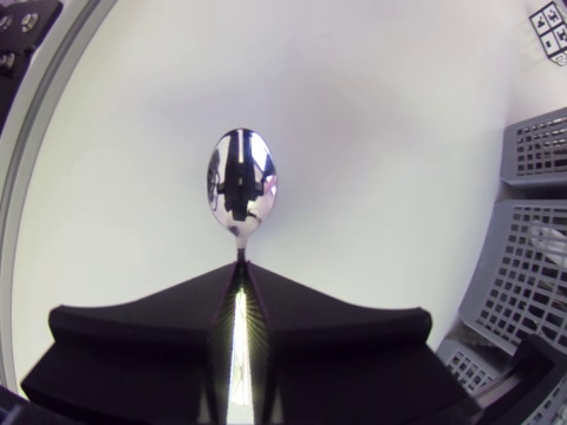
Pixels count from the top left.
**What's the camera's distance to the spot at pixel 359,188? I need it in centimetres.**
It's about 14.1 cm away.

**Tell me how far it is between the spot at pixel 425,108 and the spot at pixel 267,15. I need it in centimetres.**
About 11.2 cm.

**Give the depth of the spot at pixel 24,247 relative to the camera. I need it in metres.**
Its depth is about 0.123 m.

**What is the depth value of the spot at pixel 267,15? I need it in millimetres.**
131 mm, roughly.

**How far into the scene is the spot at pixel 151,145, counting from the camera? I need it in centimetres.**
It's about 13.0 cm away.

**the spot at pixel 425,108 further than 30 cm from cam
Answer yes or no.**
no

